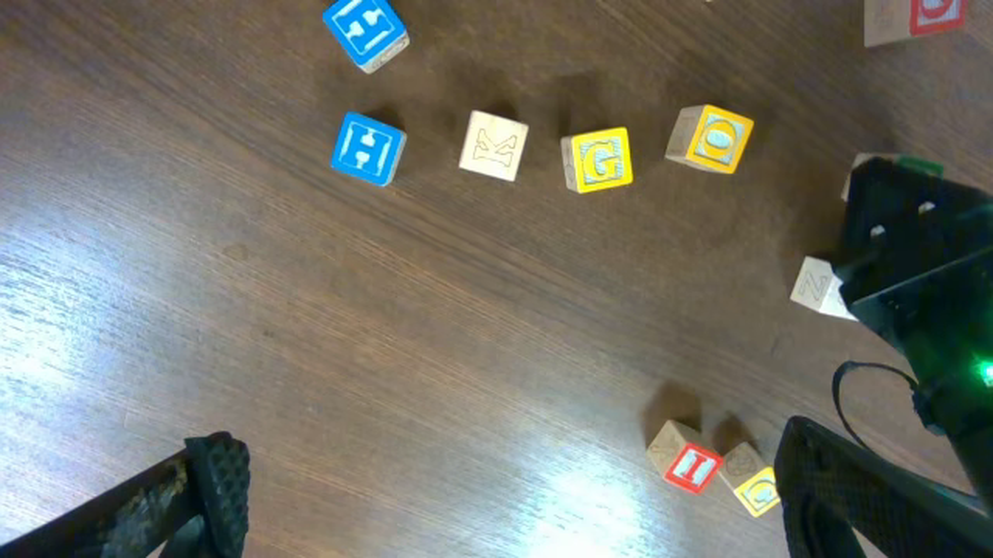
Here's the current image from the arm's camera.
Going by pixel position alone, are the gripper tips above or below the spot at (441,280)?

Below

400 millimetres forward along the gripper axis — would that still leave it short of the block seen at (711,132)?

No

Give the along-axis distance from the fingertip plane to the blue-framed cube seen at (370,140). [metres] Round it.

Approx. 0.19 metres

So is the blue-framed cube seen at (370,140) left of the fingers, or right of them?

Left

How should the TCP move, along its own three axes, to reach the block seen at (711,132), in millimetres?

Right by 116 millimetres; up by 24 millimetres; forward by 208 millimetres

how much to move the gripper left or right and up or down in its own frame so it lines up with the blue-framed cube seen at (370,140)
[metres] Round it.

Left by 0.07 metres; up by 0.02 metres

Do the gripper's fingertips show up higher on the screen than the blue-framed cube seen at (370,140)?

No

